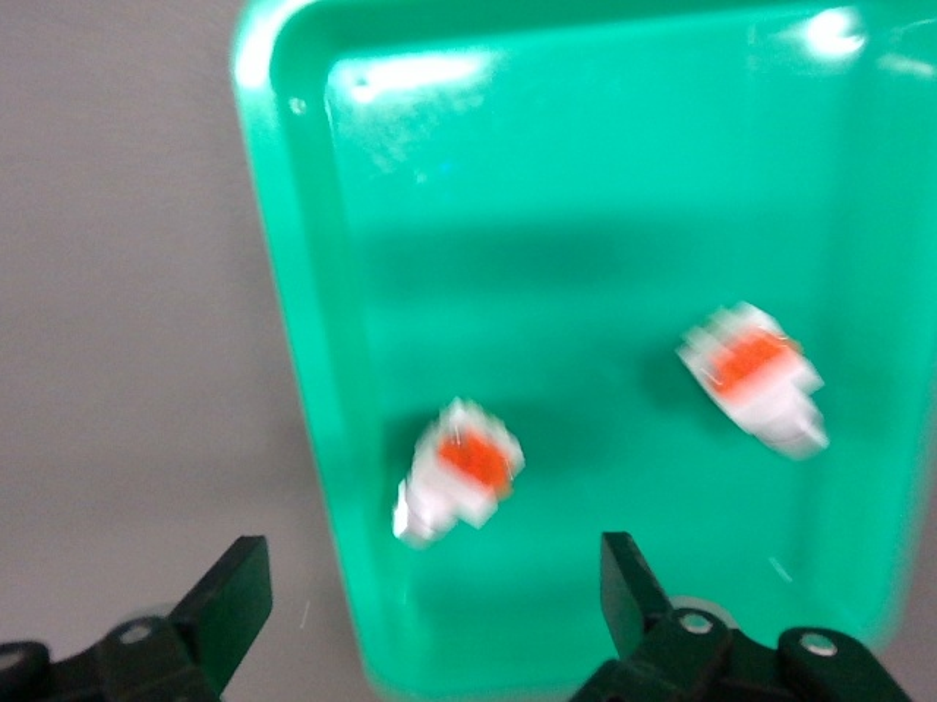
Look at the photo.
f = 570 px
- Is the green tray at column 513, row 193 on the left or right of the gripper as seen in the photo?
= right
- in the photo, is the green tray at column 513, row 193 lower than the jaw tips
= no
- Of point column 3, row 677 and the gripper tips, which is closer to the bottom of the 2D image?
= point column 3, row 677
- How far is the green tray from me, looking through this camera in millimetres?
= 235
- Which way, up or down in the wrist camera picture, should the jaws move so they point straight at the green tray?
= up
